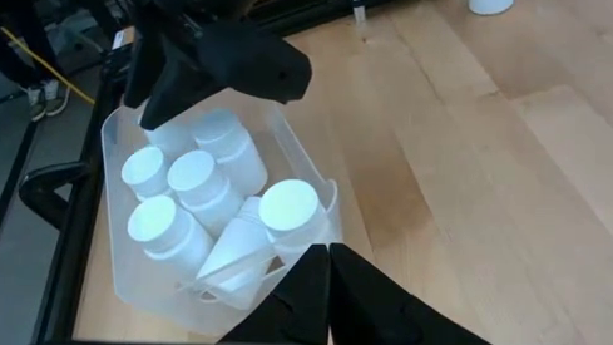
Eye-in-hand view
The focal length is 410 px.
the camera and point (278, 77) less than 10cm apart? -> No
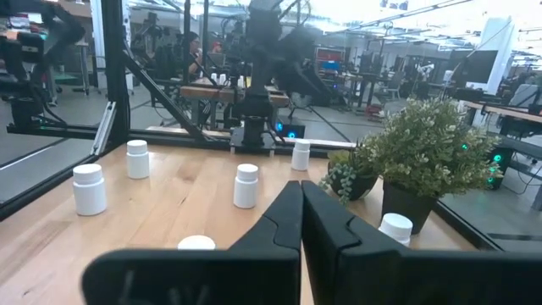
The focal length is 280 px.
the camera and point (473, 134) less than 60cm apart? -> Yes
